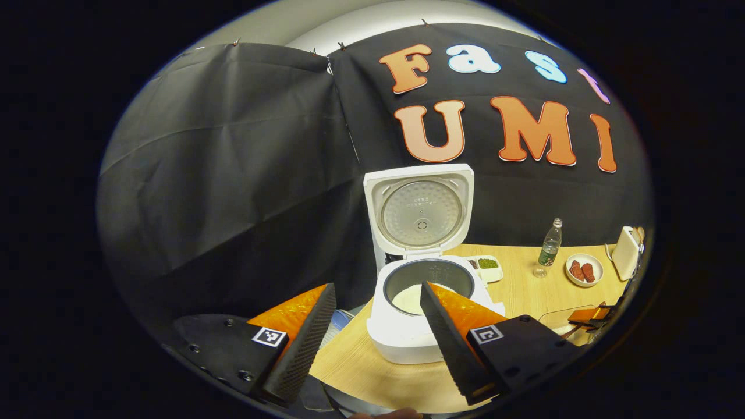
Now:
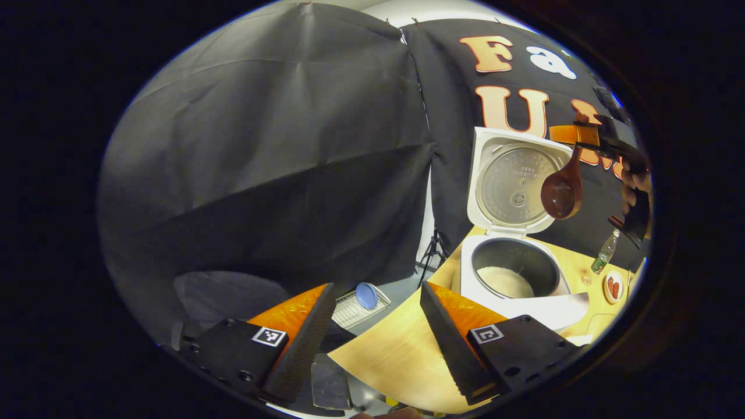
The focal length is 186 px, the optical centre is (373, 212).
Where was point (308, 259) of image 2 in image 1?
[271, 298]
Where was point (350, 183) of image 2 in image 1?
[288, 230]
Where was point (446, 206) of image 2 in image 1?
hidden
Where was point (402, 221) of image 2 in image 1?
[351, 250]
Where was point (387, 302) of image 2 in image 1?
hidden
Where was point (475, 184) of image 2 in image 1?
[376, 223]
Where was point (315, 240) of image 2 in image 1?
[272, 282]
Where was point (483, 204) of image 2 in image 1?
[390, 237]
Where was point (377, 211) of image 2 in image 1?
[322, 248]
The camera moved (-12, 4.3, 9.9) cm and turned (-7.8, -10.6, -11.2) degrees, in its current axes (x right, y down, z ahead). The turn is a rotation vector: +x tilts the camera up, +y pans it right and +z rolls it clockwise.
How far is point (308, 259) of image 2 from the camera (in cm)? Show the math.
In image 1: (271, 298)
Lens distortion: too large to triangulate
Depth ≈ 60.1 cm
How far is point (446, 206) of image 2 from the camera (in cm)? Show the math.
In image 1: hidden, so can't triangulate
Depth ≈ 105.1 cm
